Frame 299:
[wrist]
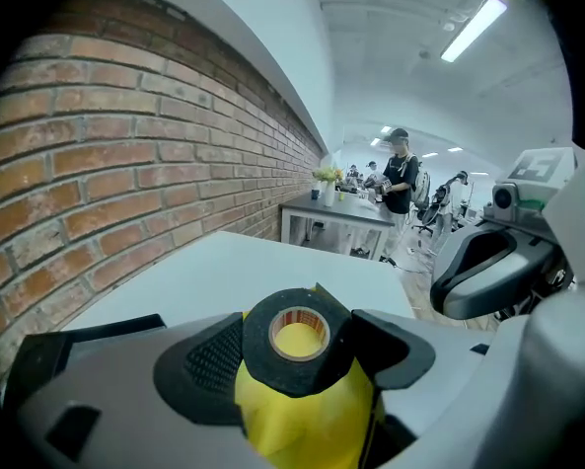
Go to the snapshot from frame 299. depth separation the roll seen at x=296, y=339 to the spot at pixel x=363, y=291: 4 inches
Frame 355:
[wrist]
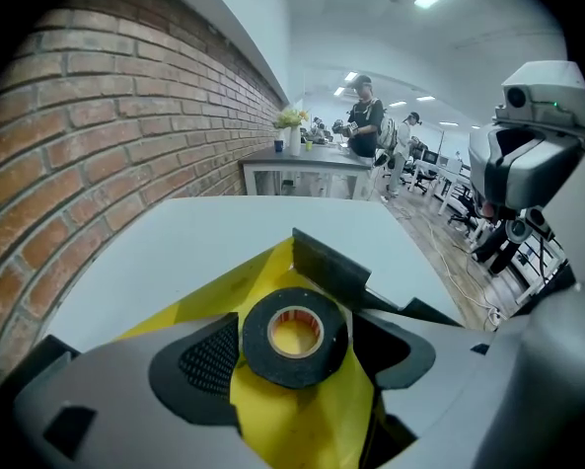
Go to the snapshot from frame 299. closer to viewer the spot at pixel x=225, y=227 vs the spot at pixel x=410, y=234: The spot at pixel x=225, y=227
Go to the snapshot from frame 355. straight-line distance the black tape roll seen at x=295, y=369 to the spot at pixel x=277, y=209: 10 inches
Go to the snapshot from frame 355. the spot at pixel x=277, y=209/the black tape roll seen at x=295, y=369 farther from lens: The spot at pixel x=277, y=209
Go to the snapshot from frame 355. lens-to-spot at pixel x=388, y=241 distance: 8 inches
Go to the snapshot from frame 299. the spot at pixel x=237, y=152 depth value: 22 inches
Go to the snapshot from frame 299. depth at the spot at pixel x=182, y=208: 15 inches
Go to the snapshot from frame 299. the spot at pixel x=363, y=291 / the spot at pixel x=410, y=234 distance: 153 inches
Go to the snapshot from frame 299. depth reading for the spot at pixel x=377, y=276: 13 inches
